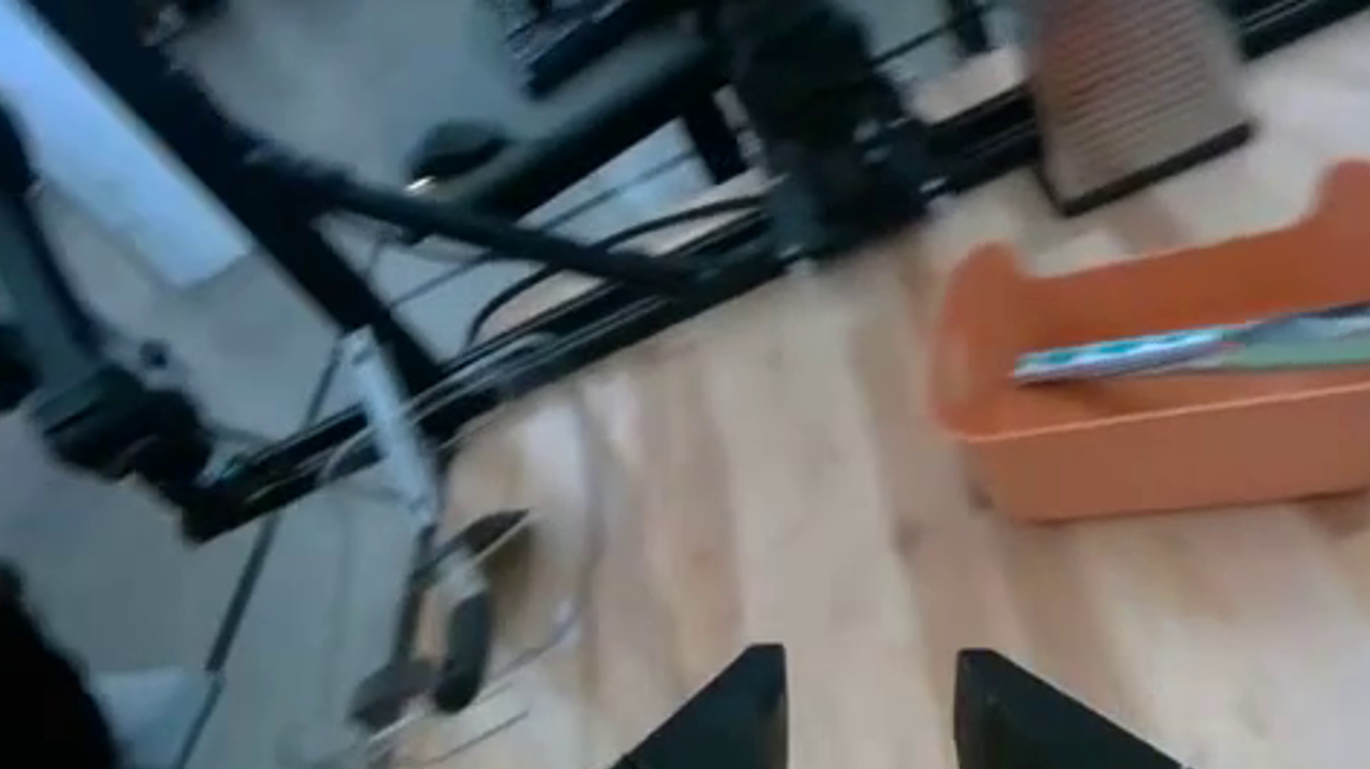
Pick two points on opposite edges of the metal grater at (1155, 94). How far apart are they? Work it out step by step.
Actual span ≈ 11.9 cm
Endpoints: (1039, 108), (1237, 85)
Span in the image = sqrt((1237 - 1039)^2 + (108 - 85)^2) = 199 px
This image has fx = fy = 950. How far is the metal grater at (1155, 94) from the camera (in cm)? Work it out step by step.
Depth = focal length * actual span / span in the image = 950 * 11.9 / 199 = 56.8 cm
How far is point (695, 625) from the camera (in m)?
0.514
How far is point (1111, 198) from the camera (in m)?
0.595
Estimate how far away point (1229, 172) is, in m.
0.565
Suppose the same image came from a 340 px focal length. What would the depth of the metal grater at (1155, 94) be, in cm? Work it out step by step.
Depth = focal length * actual span / span in the image = 340 * 11.9 / 199 = 20.3 cm
